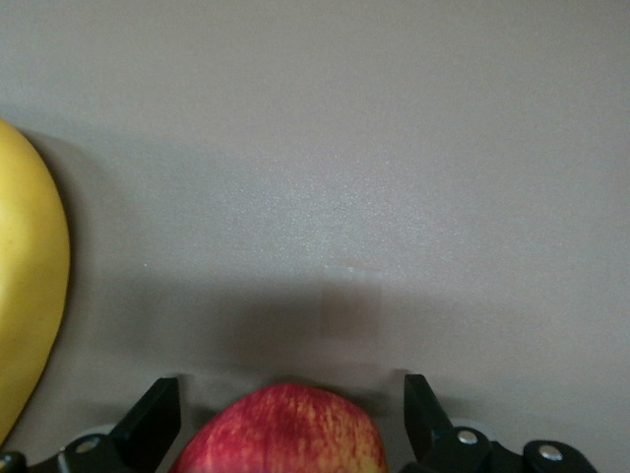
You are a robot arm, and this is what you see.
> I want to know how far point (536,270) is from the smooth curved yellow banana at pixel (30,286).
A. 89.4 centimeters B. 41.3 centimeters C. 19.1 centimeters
C
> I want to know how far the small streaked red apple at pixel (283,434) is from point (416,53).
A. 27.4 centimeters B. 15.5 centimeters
B
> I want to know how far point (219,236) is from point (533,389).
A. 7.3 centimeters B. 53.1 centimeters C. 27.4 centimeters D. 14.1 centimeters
D
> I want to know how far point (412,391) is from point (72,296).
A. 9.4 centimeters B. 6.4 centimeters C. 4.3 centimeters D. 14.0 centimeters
D
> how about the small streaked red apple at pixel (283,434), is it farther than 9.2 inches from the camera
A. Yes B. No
B
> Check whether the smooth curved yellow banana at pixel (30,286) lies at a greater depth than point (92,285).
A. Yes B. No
B
